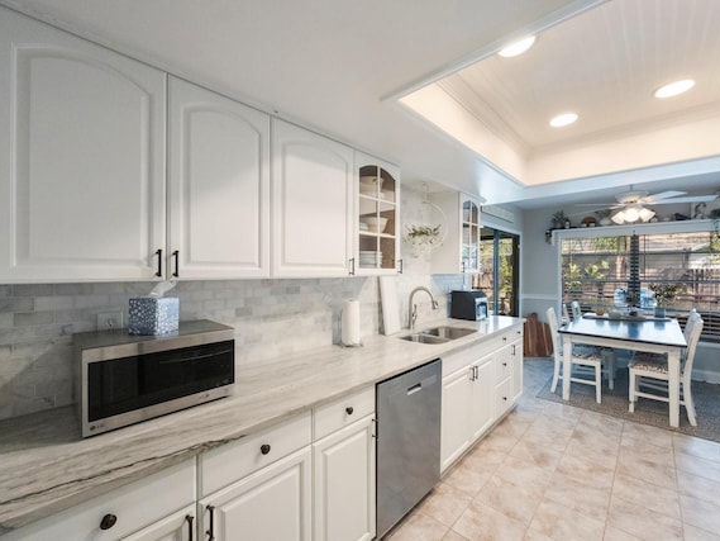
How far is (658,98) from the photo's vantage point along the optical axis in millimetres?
2140

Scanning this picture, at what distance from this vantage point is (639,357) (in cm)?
364

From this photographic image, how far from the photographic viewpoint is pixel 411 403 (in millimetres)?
1875

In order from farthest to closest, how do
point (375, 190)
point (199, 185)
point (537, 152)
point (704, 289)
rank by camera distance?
1. point (704, 289)
2. point (537, 152)
3. point (375, 190)
4. point (199, 185)

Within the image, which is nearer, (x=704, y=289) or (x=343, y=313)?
(x=343, y=313)

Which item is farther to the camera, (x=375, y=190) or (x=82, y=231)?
(x=375, y=190)

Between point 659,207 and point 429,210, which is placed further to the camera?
point 659,207

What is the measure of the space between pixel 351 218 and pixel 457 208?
1.58 meters

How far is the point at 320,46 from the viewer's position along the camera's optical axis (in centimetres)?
120

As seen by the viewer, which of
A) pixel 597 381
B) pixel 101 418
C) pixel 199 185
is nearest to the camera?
pixel 101 418

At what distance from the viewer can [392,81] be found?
4.68 feet

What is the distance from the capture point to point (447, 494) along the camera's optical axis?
214 centimetres

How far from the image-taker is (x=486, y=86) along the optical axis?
2017mm

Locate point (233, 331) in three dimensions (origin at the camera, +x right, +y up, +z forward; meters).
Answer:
(-0.53, -0.26, 1.39)

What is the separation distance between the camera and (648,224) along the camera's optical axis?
184 inches

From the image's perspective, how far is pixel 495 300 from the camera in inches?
210

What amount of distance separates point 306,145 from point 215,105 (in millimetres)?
499

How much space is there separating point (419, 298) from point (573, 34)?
2.17m

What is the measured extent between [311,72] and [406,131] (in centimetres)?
71

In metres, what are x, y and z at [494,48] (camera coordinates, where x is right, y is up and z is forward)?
(0.49, 0.81, 1.20)

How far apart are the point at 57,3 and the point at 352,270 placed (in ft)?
5.20

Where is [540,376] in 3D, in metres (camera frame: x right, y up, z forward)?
(2.44, -1.43, 4.43)

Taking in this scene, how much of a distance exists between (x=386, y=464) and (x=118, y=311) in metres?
1.48
